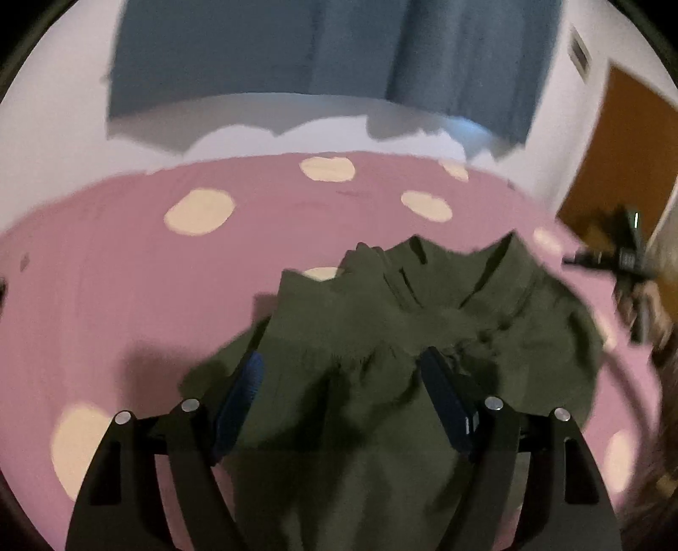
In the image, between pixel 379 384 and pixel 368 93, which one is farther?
pixel 368 93

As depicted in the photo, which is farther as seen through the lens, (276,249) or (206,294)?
(276,249)

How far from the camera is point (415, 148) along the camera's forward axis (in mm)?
785

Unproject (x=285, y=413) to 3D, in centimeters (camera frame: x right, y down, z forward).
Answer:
(-3.8, 8.9, 16.0)

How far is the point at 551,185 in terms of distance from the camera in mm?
1386

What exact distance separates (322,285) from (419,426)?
144 millimetres

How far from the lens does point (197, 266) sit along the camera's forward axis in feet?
0.812

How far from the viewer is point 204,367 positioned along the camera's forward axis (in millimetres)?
177

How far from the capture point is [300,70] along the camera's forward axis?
16.10 inches

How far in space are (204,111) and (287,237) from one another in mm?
463

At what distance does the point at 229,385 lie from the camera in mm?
81

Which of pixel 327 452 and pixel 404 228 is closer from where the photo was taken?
pixel 327 452

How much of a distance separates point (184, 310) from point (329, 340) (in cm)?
13.9

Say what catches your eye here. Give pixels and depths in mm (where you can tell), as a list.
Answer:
- curtain (318, 47)
- crumpled garment (382, 339): 209 mm
- spotted bed cover (127, 276): 216 mm
- door (627, 140)

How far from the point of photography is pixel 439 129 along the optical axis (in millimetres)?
760

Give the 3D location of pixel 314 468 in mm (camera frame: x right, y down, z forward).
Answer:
(-17, 117, 135)

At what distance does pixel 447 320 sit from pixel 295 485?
0.644 feet

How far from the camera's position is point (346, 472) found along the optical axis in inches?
5.22
